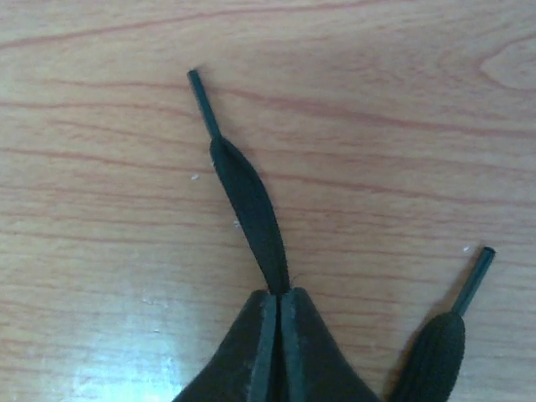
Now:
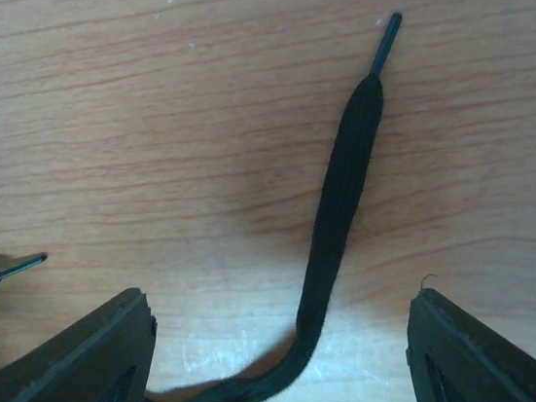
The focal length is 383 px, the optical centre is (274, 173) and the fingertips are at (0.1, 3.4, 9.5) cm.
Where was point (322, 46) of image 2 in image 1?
[399, 262]
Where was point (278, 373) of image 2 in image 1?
out of view
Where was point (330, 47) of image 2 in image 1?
[407, 265]
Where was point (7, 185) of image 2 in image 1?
out of view
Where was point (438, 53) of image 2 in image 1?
[524, 298]
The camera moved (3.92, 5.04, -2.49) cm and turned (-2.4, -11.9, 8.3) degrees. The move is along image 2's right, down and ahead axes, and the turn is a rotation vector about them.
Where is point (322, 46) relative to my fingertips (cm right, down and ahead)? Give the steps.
Same point in image 1: (399, 262)
Lens distortion: small
With the camera's turn undone = (399, 262) rotated by (2.4, 11.9, -8.3) degrees = (505, 227)
Shift in x = 505 - 322 = 183 px
Pixels from centre = 505 - 274 = 231 px
Depth = (focal length * move right - pixels from centre * move ahead) / shift = (383 * 3.92 - 231 * (-2.49)) / 183 = (1501.36 - (-575.19)) / 183 = 2076.55 / 183 = 11.3 cm
Right of the camera = (x - centre x) * depth / focal length = (322 - 274) * 11.3 / 383 = 1.4 cm
Down from the camera = (y - centre y) * depth / focal length = (46 - 173) * 11.3 / 383 = -3.7 cm
From the fingertips = (right, down, depth) - fingertips = (1.4, -3.7, 11.3) - (0.1, 3.4, 9.5) = (1.3, -7.1, 1.8) cm
Between the fingers? no
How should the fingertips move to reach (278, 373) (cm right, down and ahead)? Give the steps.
Same point in image 1: out of view, so can't triangulate
Estimated depth ~ 12.3 cm
Right of the camera = (x - centre x) * depth / focal length = (278 - 274) * 12.3 / 383 = 0.1 cm
Down from the camera = (y - centre y) * depth / focal length = (373 - 173) * 12.3 / 383 = 6.4 cm
From the fingertips = (right, down, depth) - fingertips = (0.1, 6.4, 12.3) - (0.1, 3.4, 9.5) = (0.0, 3.0, 2.8) cm
Between the fingers? no
